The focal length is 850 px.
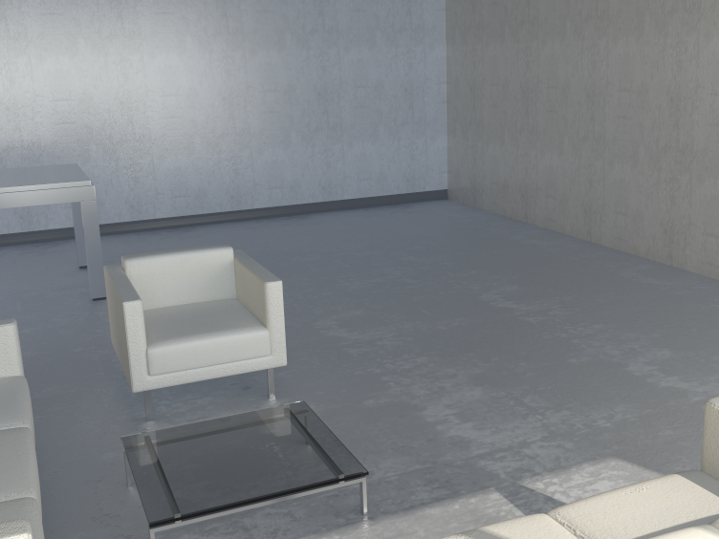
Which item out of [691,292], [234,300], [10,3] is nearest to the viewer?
[234,300]

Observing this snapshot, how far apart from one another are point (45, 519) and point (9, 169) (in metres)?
4.16

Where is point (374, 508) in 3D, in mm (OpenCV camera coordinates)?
(56, 892, 3176)

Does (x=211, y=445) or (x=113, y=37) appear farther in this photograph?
(x=113, y=37)

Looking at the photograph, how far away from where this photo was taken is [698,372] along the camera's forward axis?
14.2 ft

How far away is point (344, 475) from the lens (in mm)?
3041

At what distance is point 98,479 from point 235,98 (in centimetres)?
567

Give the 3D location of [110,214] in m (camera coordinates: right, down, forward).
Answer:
(-2.42, -0.54, 8.33)

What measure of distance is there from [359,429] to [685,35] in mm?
3978

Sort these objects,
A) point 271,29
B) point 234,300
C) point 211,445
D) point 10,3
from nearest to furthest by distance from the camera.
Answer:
point 211,445 → point 234,300 → point 10,3 → point 271,29

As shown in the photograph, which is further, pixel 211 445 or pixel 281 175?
pixel 281 175

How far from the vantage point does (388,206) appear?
9.34 meters

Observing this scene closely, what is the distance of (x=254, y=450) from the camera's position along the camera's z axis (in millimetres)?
3263

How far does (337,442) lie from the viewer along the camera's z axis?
10.8 ft

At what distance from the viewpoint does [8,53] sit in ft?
25.3

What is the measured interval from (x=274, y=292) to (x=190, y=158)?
4.73 m

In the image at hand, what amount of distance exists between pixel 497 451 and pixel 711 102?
3.52 metres

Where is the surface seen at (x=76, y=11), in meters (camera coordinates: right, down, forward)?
(-2.59, -2.36, 7.83)

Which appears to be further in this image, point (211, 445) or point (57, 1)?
point (57, 1)

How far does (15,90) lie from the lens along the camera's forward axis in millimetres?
7782

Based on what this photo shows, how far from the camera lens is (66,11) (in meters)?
7.80

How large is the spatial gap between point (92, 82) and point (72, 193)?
8.31ft

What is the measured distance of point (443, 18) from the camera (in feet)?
30.2
